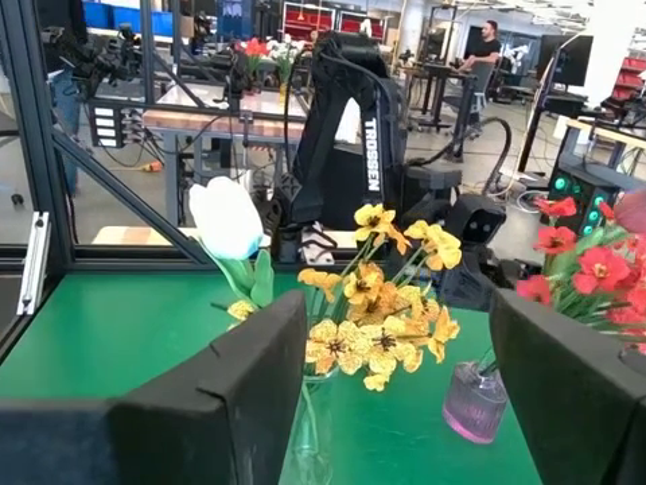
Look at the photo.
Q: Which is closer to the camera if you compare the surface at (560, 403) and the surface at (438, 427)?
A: The surface at (560, 403).
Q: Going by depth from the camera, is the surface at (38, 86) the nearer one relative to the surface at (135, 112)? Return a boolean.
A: True
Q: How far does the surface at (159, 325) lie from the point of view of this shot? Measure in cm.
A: 66.4cm.
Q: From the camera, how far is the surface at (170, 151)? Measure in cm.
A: 230.7cm.
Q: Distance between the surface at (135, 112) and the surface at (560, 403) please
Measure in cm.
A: 257.1cm.
